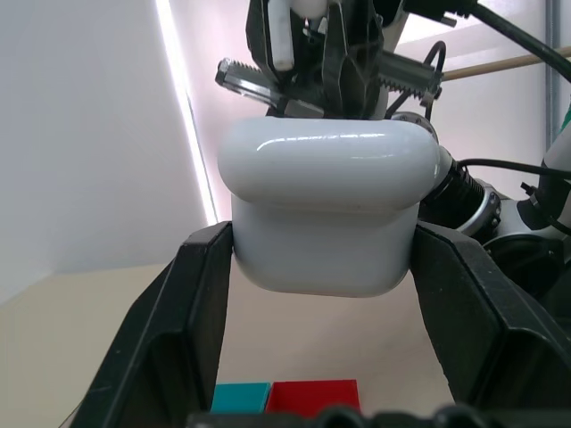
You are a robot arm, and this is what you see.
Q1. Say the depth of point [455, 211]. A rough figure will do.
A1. 30cm

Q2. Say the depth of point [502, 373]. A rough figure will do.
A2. 6cm

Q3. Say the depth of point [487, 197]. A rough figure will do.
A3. 30cm

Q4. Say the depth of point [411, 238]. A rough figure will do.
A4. 9cm

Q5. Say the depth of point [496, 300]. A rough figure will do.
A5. 6cm

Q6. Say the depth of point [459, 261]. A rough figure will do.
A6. 7cm

